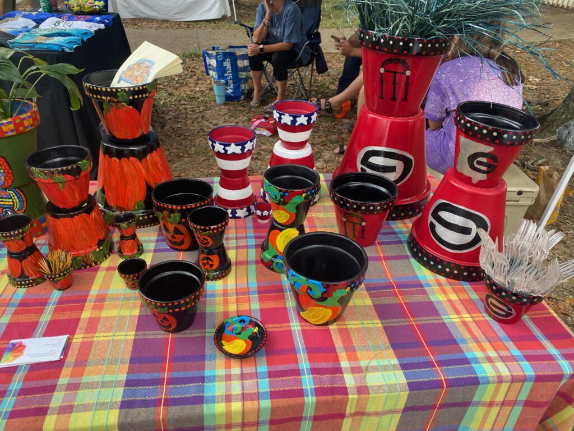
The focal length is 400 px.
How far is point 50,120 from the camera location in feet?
7.00

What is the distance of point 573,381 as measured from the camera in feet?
2.31

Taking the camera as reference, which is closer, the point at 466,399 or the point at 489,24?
the point at 466,399

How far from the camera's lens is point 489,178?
80cm

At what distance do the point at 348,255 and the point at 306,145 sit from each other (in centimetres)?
42

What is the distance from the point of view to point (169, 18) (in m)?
6.11

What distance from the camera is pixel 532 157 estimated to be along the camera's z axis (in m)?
2.82

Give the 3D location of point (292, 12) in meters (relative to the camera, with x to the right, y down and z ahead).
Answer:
(0.05, -1.61, 3.21)

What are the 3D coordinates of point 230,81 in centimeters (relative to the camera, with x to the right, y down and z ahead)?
(-50, -118, 356)

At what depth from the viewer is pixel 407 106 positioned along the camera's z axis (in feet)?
3.08

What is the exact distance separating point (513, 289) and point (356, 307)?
283 mm

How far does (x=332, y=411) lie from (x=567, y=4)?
30.5ft

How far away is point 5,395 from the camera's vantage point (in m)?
0.62

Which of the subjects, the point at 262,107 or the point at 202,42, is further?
the point at 202,42

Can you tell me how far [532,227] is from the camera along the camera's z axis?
769 millimetres

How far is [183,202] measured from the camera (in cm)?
93

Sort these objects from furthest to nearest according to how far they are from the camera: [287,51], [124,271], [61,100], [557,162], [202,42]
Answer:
[202,42] > [287,51] > [557,162] > [61,100] > [124,271]

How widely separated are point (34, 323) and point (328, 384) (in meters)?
0.55

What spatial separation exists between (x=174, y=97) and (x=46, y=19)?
4.30 ft

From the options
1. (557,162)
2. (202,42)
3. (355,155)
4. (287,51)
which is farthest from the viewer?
(202,42)

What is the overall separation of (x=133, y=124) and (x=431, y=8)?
663 millimetres

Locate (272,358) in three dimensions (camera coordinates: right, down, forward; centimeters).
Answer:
(-2, 25, 69)
